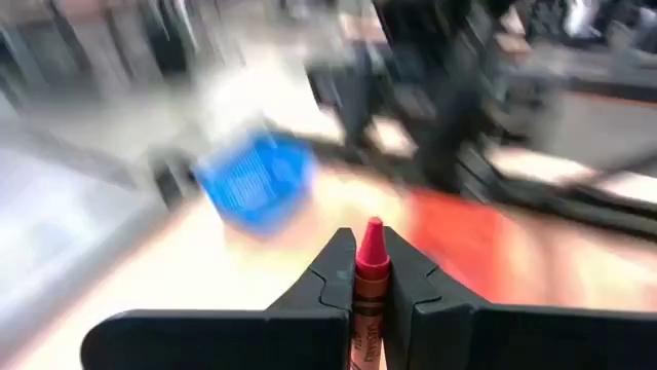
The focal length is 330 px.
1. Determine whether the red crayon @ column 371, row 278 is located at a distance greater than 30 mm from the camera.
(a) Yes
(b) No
a
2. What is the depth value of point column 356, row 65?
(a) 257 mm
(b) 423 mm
a
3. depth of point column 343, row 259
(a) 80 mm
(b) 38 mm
a
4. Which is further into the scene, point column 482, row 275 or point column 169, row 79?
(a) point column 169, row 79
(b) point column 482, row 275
a
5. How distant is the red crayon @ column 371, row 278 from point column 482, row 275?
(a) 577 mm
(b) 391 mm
b
